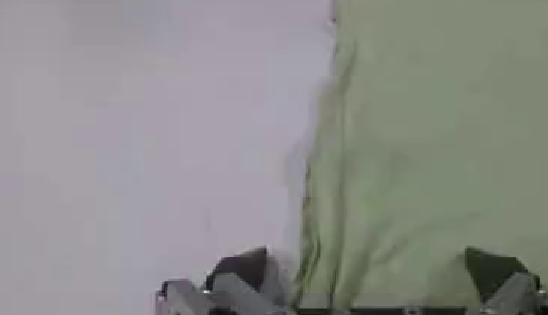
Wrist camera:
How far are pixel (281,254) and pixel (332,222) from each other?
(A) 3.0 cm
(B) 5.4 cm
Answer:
(A) 3.0 cm
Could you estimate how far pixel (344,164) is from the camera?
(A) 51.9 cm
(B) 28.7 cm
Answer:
(B) 28.7 cm
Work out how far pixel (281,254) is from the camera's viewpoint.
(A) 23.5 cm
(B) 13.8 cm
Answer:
(A) 23.5 cm
